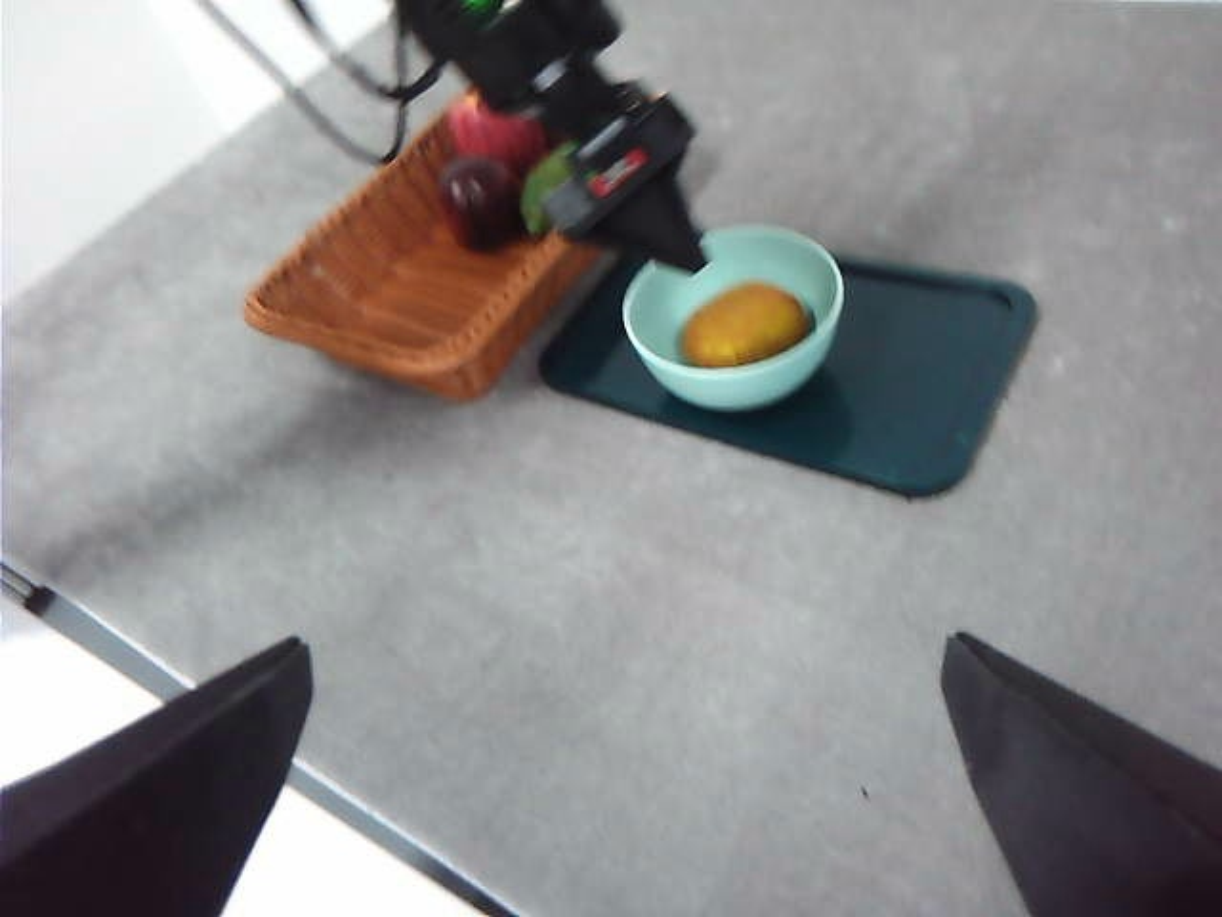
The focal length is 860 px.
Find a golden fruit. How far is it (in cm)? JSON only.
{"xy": [747, 325], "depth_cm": 47.4}
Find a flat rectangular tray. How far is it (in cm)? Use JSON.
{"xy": [917, 383], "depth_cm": 47.7}
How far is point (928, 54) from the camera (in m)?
0.69
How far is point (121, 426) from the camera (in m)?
0.61
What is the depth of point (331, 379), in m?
0.59
